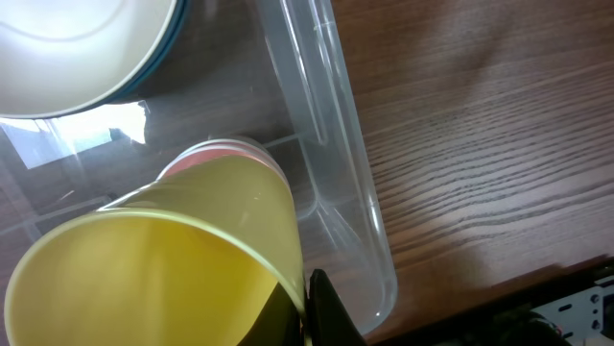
> Estimate depth: point (x=101, y=62). (Unit: inches) Leave out the unit.
8.3
> Of point (x=39, y=197) and point (x=503, y=299), which sits deeper in the scene?
point (x=503, y=299)
> Which is the more distant of point (x=305, y=148) and point (x=451, y=289)?
point (x=451, y=289)
> How far is point (x=368, y=279) from where the picture was taken, in inches? Leave out the unit.
12.4
> What distance is point (x=389, y=317) from the camera at, in inches? Leave out the unit.
13.2
